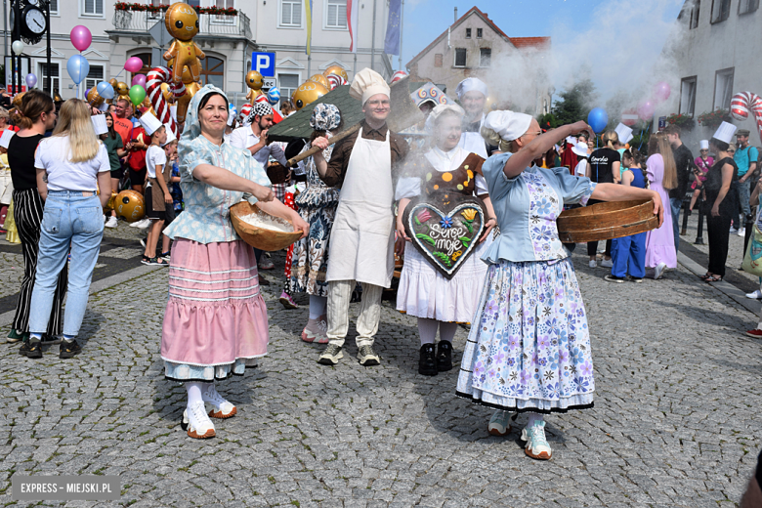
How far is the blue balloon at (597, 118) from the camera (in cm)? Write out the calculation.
Opposite edges: (597, 107), (597, 133)
Real size ≈ 24.4 cm
Apparent size = 133 - 107 = 26 px
Focal length ≈ 680 px
Depth = focal length × real size / apparent size = 680 × 24.4 / 26 = 638.2 cm
